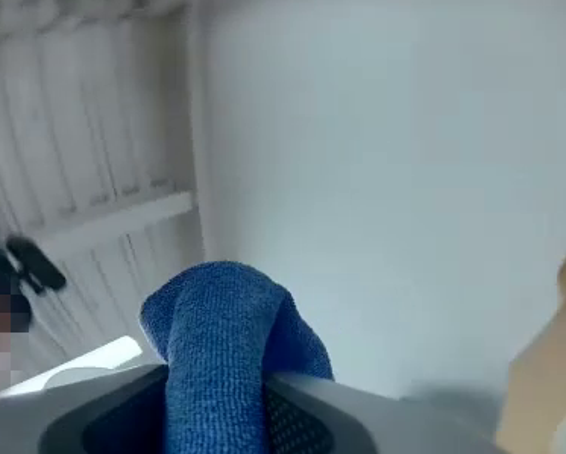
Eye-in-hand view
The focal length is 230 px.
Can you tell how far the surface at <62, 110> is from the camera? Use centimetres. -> 95.5 centimetres
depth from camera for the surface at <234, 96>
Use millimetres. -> 1171 millimetres
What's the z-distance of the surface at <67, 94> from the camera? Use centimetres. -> 94.5 centimetres
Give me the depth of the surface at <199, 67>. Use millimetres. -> 1198 millimetres
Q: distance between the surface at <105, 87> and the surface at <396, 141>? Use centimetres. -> 166.7 centimetres
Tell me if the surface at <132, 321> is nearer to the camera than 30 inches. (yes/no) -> No
